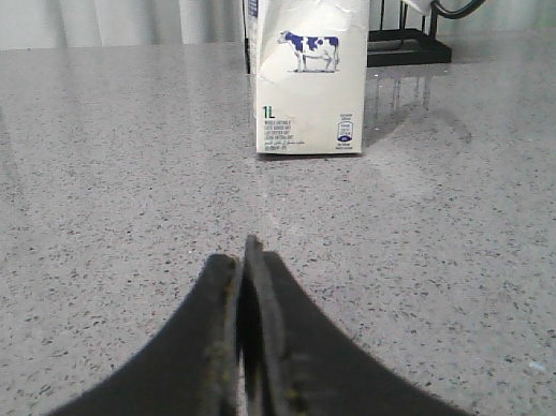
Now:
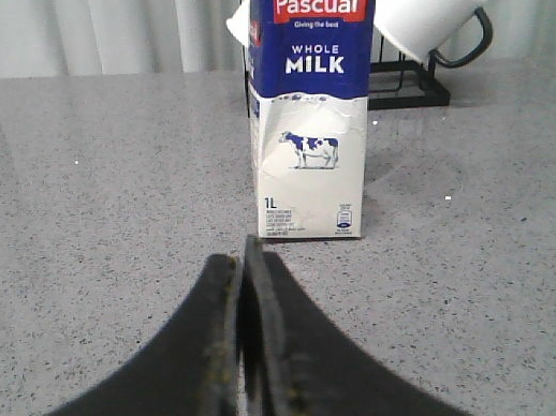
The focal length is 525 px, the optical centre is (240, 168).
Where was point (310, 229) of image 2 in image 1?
[310, 144]
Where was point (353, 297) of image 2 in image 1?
[355, 197]
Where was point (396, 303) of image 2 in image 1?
[400, 201]
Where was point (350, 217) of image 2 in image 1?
[351, 129]
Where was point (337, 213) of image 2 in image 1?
[338, 125]
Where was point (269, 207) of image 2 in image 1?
[268, 117]
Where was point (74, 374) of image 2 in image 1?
[59, 258]
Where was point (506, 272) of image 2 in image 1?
[514, 177]
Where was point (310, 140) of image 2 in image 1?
[310, 40]
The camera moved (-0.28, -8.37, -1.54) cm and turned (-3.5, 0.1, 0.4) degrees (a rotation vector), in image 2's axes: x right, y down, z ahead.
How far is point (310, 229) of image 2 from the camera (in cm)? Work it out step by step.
Same point in image 1: (310, 144)
Lens distortion: small
With the camera's turn undone = (310, 144) rotated by (3.5, -0.1, -0.4) degrees = (309, 111)
Parallax in y = 111 - 229 = -118 px
Pixels from centre = 111 - 168 = -57 px
Depth = (focal length · move down - pixels from centre · move ahead) / parallax = (525 · (-8.37) - (-57) · (-1.54)) / (-118) = (-4394.25 - 87.78) / (-118) = -4482.03 / (-118) = 38.0 cm
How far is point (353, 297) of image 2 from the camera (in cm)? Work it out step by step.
Same point in image 1: (355, 197)
Lens distortion: small
With the camera's turn undone = (355, 197) rotated by (3.5, -0.1, -0.4) degrees = (354, 164)
Parallax in y = 164 - 297 = -133 px
Pixels from centre = 164 - 168 = -4 px
Depth = (focal length · move down - pixels from centre · move ahead) / parallax = (525 · (-8.37) - (-4) · (-1.54)) / (-133) = (-4394.25 - 6.16) / (-133) = -4400.41 / (-133) = 33.1 cm
